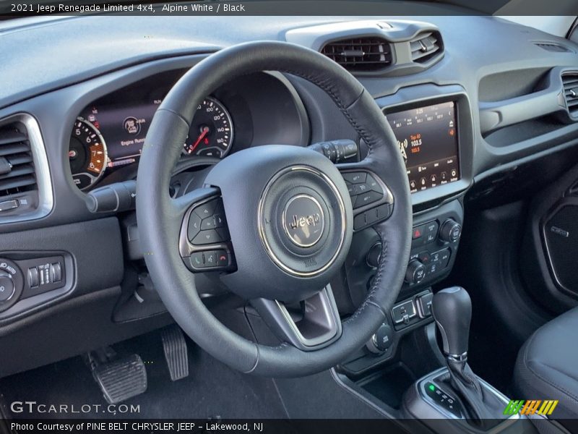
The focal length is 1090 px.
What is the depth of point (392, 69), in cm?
151.5
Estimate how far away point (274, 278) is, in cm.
118.3
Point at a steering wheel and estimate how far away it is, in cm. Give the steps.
Location: (272, 220)
Edge pixels: (243, 44), (301, 374)
Span in the image = √((301 − 243)² + (374 − 44)²) = 335 px
Physical span ≈ 36.7 cm
Distance = focal length × physical span / span in the image = 1090 × 36.7 / 335 = 119.4 cm
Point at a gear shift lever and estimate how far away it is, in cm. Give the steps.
Location: (457, 351)
Edge pixels: (444, 289), (482, 425)
Span in the image = √((482 − 444)² + (425 − 289)²) = 141 px
Physical span ≈ 18.6 cm
Distance = focal length × physical span / span in the image = 1090 × 18.6 / 141 = 143.8 cm
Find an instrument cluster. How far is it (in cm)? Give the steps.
Location: (206, 133)
Edge pixels: (70, 144), (300, 105)
Span in the image = √((300 − 70)² + (144 − 105)²) = 233 px
Physical span ≈ 29.2 cm
Distance = focal length × physical span / span in the image = 1090 × 29.2 / 233 = 136.6 cm
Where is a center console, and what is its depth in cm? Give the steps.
Location: (433, 216)
Edge pixels: (372, 368), (450, 86)
Span in the image = √((450 − 372)² + (368 − 86)²) = 293 px
Physical span ≈ 42.7 cm
Distance = focal length × physical span / span in the image = 1090 × 42.7 / 293 = 158.8 cm
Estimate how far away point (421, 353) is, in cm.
167.2
